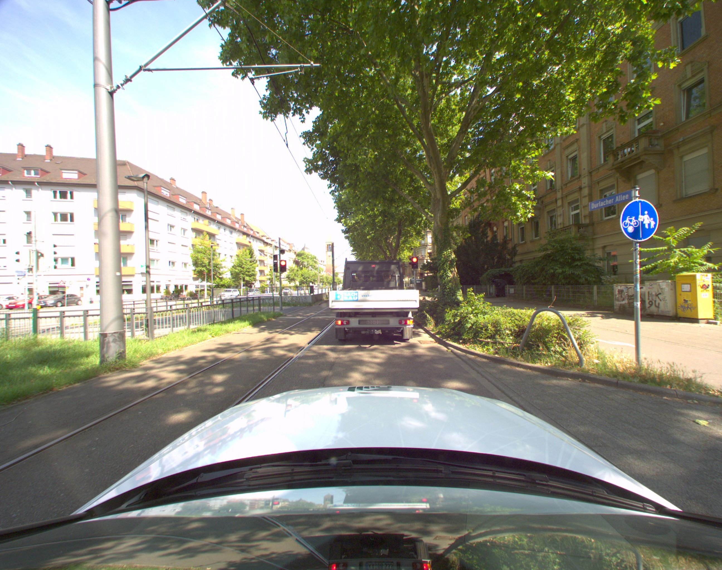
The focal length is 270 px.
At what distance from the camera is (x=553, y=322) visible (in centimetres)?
517

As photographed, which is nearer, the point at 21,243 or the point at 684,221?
the point at 684,221

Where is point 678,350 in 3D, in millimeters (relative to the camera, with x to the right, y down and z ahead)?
(6003, 1277, 5194)

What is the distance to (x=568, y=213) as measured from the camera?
20314 millimetres

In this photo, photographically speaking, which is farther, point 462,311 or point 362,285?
point 362,285

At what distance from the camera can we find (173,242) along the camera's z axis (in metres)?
43.4

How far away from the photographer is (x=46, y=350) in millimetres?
5868

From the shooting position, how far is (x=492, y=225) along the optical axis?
33.0m

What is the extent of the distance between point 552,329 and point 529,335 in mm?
508

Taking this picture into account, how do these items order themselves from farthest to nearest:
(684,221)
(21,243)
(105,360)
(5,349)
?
1. (21,243)
2. (684,221)
3. (5,349)
4. (105,360)

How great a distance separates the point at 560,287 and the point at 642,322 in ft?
25.3

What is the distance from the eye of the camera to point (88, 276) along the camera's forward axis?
35185 millimetres

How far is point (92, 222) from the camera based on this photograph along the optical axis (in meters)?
35.4

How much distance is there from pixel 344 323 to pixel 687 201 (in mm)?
17738

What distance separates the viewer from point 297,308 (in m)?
18.1

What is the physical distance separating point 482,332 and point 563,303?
9.69 metres

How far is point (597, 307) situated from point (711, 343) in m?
5.90

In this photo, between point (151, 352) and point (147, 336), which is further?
point (147, 336)

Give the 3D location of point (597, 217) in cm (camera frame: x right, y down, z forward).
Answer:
(1538, -430, 1791)

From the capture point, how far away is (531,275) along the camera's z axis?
1636 centimetres

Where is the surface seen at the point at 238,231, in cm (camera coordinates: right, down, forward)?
(-3052, -1234, 6474)

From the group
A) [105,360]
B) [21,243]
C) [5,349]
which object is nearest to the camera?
[105,360]

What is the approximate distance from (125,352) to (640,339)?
11012 millimetres
